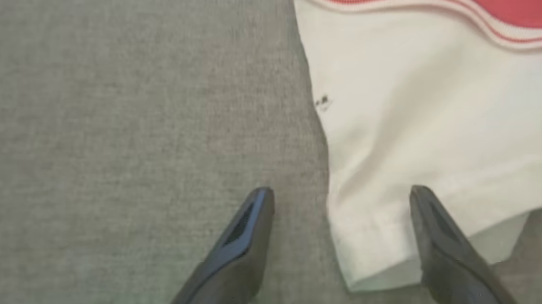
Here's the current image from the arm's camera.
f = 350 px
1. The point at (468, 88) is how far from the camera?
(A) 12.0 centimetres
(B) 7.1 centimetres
(A)
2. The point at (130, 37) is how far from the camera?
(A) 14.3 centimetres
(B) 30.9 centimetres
(A)
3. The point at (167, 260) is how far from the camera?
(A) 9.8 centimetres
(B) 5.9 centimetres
(A)
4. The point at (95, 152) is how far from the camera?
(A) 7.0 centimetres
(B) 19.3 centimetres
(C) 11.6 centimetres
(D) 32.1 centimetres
(C)
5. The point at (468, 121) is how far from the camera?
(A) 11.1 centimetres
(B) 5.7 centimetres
(A)
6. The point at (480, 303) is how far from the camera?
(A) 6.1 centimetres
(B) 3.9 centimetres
(A)
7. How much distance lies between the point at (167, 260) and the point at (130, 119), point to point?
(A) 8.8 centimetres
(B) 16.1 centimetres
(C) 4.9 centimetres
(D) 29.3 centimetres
(C)
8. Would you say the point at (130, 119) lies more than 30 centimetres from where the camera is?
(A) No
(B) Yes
(A)
